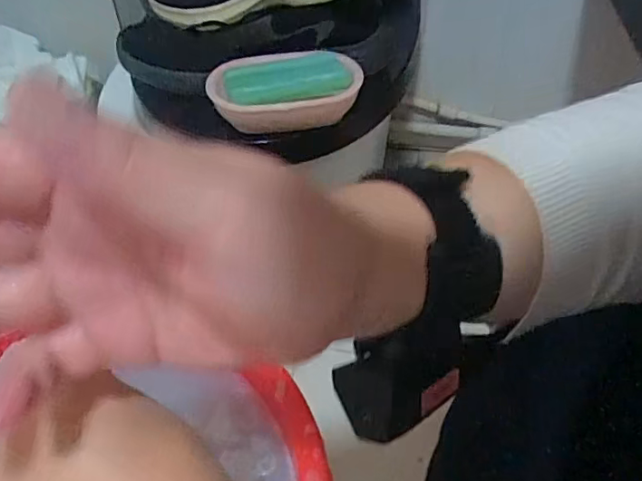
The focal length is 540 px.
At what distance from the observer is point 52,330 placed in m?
0.174

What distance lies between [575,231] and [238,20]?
409mm

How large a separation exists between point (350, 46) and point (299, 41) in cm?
5.4

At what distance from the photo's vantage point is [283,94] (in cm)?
50.4

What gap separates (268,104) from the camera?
49.5 cm

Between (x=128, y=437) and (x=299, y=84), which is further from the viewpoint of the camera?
(x=299, y=84)

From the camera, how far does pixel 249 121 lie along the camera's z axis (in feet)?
1.664

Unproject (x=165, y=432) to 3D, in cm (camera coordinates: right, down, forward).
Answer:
(-5.9, 7.2, 20.7)

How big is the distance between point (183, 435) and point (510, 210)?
6.09 inches

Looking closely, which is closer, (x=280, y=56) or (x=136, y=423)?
(x=136, y=423)

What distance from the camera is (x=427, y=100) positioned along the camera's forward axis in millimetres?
1195

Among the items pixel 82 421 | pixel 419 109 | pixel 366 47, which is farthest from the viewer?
pixel 419 109

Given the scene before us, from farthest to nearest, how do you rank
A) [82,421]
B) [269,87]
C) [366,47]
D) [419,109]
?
1. [419,109]
2. [366,47]
3. [269,87]
4. [82,421]

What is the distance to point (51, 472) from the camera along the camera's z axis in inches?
7.50

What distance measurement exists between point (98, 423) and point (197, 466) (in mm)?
39

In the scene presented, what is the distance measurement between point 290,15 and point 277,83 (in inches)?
2.97

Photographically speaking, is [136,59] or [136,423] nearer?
[136,423]

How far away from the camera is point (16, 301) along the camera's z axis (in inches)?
6.26

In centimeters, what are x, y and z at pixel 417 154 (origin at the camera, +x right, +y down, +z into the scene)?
(22.5, -20.1, 126.0)

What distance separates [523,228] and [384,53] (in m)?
0.423

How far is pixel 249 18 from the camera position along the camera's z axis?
1.751ft

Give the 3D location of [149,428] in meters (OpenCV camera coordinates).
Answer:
(-0.064, 0.070, 0.205)

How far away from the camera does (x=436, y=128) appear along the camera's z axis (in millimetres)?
1207
